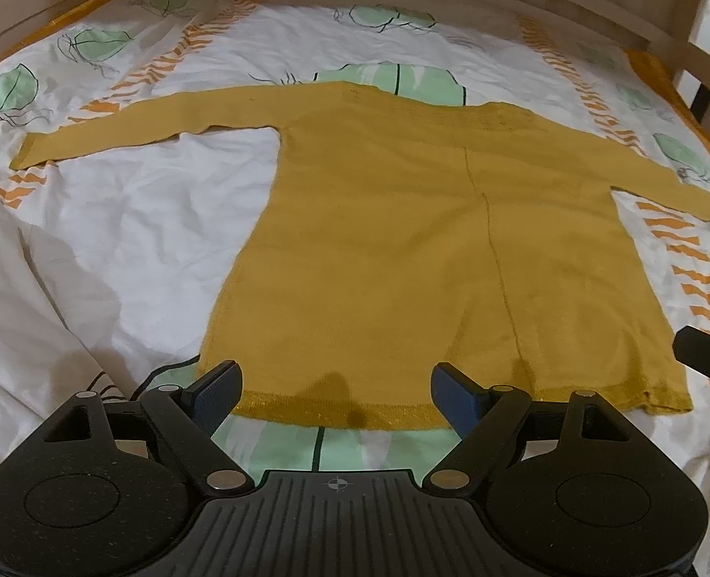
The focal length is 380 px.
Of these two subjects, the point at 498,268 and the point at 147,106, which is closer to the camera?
the point at 498,268

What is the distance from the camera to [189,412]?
9.4cm

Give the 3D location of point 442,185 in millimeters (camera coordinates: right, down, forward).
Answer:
(85, -100, 349)

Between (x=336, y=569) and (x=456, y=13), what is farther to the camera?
(x=456, y=13)

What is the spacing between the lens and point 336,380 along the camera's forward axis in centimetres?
22.2

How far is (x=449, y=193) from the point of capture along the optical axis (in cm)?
33.9

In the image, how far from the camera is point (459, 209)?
1.058ft

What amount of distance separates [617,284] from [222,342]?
33.3 centimetres

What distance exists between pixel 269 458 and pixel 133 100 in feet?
1.68

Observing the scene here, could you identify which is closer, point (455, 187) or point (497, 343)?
point (497, 343)

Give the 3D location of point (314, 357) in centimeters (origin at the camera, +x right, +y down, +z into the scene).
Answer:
(-2.5, 4.3, 23.0)

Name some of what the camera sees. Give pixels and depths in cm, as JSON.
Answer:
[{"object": "mustard-yellow knit sweater", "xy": [392, 258], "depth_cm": 28.3}, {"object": "white duvet", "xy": [113, 226], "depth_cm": 28.3}]

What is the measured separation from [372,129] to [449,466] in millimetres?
405

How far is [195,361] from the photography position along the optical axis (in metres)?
0.22

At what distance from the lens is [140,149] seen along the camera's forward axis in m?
0.36

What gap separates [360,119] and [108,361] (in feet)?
1.23

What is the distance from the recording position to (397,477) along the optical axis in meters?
0.06

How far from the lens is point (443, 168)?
14.62 inches
